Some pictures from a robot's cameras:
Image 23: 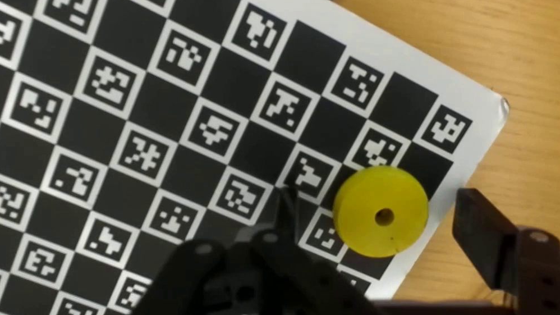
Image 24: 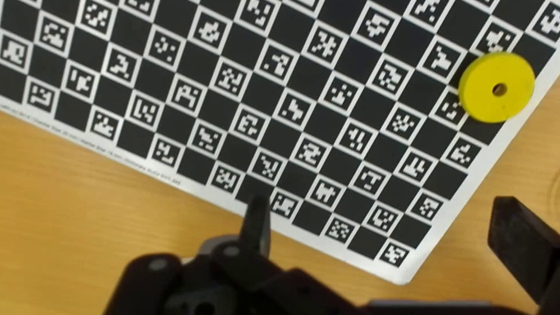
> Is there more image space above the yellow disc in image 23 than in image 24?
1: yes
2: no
1
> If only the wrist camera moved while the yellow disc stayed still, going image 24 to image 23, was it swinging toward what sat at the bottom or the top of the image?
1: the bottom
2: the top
2
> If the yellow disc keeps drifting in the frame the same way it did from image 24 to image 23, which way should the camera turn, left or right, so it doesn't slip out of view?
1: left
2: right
1
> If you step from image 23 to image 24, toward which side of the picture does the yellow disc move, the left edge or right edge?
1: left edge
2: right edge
2
